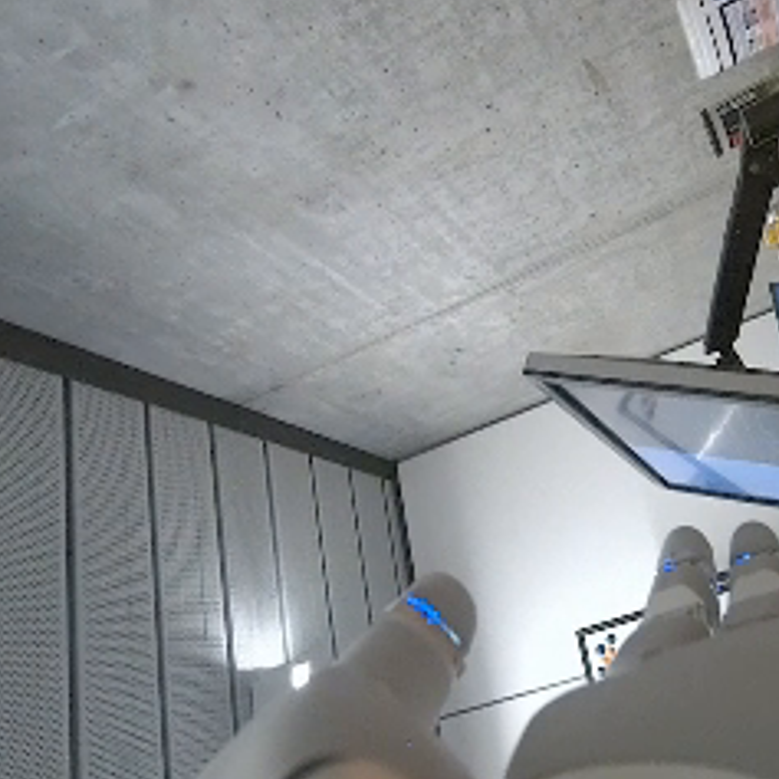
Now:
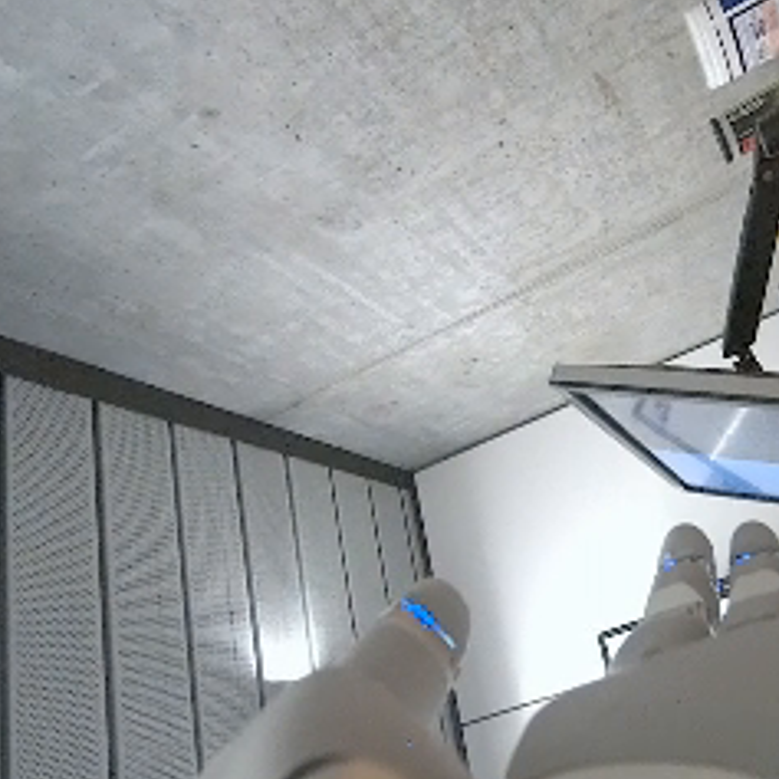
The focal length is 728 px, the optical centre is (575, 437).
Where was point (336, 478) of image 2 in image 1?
[317, 466]
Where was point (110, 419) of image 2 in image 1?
[83, 397]
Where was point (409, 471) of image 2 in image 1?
[391, 461]
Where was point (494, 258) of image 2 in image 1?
[480, 246]
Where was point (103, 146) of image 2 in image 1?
[75, 115]
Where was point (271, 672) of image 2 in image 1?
[243, 661]
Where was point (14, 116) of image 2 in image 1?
out of view
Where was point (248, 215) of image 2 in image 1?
[226, 193]
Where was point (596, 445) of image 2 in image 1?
[579, 440]
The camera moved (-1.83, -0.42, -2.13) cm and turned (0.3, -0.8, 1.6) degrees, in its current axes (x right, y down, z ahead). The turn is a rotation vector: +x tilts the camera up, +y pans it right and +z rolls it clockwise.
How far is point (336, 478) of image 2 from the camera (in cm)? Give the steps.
In image 1: (317, 466)
Lens distortion: small
With the camera's turn undone = (317, 466) rotated by (-0.3, 0.8, -1.6) degrees = (329, 477)
Parallax in x = 329 - 336 = -7 px, too small to triangulate
Depth by eye ≈ 238.9 cm
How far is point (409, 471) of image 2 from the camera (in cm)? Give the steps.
In image 1: (391, 461)
Lens distortion: small
With the camera's turn undone = (391, 461) rotated by (-0.3, 0.8, -1.6) degrees = (403, 470)
Parallax in x = 403 - 409 = -6 px, too small to triangulate
Depth by eye ≈ 281.0 cm
